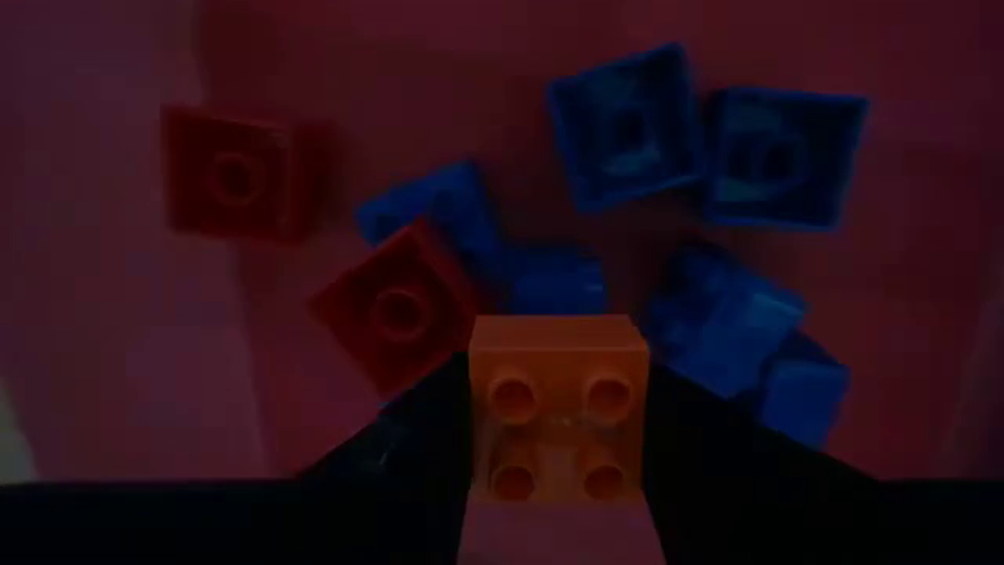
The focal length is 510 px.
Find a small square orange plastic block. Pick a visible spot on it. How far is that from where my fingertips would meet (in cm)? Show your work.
Where the fingertips would meet: at (557, 372), depth ≈ 10.9 cm
Small square orange plastic block: at (560, 407), depth ≈ 9.0 cm
Ahead = object depth - fingertip depth = 9.0 - 10.9 = -1.9 cm
Right of the fingertips ≈ -0.1 cm
Down from the fingertips ≈ 0.3 cm
Total distance = √(ahead² + right² + down²) = √((-1.9)² + (-0.1)² + 0.3²) = 1.9 cm
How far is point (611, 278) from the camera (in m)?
0.16
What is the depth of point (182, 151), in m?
0.12
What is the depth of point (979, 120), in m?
0.14
